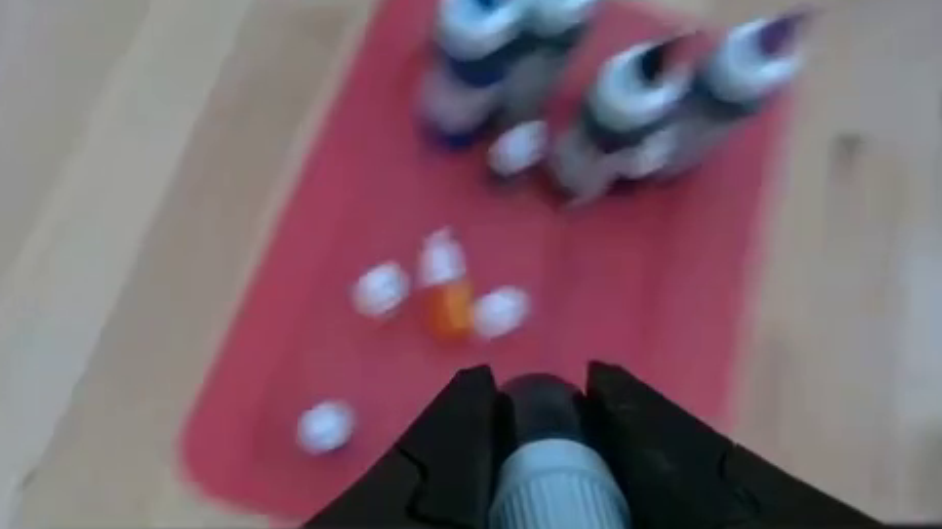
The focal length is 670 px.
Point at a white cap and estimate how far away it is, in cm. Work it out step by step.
Location: (380, 290)
Edge pixels: (359, 311), (401, 269)
Size in pixels = sqrt((401 - 359)^2 + (311 - 269)^2) = 59 px
True size: about 2.8 cm
Distance = focal length * true size / size in pixels = 670 * 2.8 / 59 = 31.8 cm
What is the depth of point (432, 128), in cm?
34.0
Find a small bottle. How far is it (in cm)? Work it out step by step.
Location: (477, 33)
Edge pixels: (436, 42), (513, 56)
Size in pixels = sqrt((513 - 436)^2 + (56 - 42)^2) = 78 px
True size: about 3.3 cm
Distance = focal length * true size / size in pixels = 670 * 3.3 / 78 = 28.3 cm
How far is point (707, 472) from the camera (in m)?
0.068
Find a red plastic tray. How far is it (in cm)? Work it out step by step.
Location: (633, 263)
Edge pixels: (292, 193), (726, 388)
Size in pixels = sqrt((726 - 292)^2 + (388 - 193)^2) = 476 px
True size: about 23.5 cm
Distance = focal length * true size / size in pixels = 670 * 23.5 / 476 = 33.1 cm
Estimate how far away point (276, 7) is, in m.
0.349
